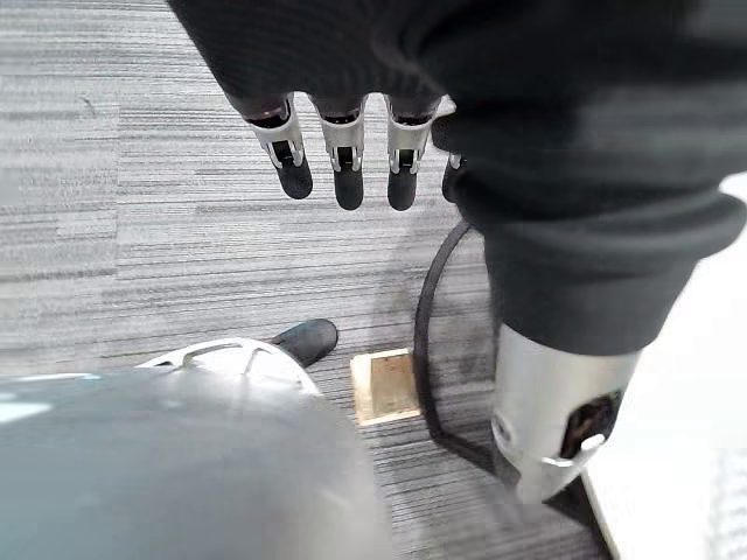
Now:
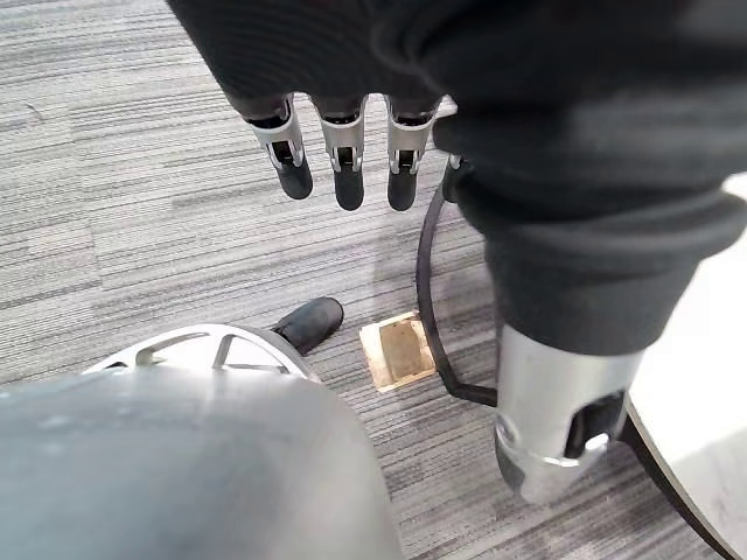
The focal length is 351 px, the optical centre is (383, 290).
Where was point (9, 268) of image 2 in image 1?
[36, 245]
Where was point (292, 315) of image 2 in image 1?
[288, 332]
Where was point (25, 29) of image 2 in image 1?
[95, 31]
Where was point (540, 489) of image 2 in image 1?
on the gripper
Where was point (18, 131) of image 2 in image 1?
[70, 121]
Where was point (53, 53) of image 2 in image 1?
[116, 55]
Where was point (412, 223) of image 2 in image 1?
[420, 261]
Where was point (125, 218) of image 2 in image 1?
[150, 215]
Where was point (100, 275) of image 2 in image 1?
[117, 265]
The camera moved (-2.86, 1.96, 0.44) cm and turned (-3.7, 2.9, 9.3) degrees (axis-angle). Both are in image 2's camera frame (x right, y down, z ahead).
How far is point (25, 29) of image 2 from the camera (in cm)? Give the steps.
Same point in image 1: (95, 31)
Lens distortion: too large to triangulate
Estimated depth ~ 57.6 cm
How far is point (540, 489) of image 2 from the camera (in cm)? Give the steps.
Same point in image 1: it moves with the camera, so can't triangulate
Estimated depth ~ 9.4 cm
